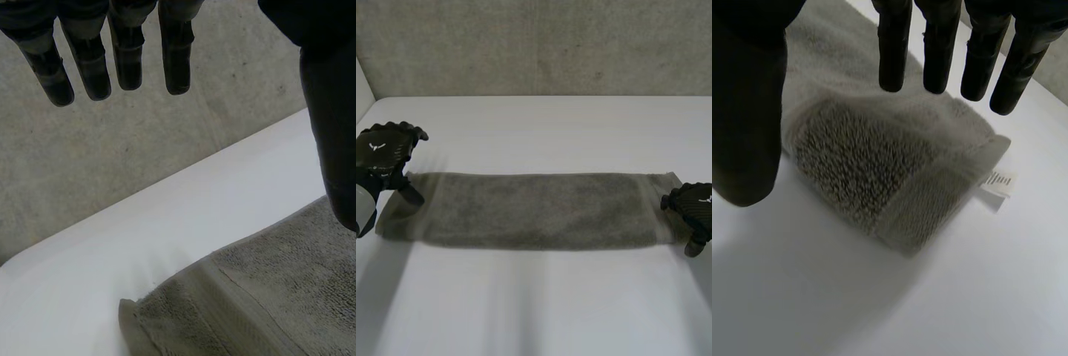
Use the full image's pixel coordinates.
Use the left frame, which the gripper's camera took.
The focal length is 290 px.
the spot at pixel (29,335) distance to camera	35 cm
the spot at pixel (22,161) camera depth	61 cm
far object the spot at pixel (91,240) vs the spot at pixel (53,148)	the spot at pixel (53,148)
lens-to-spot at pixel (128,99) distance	65 cm
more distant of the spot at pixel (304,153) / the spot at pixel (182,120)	the spot at pixel (182,120)
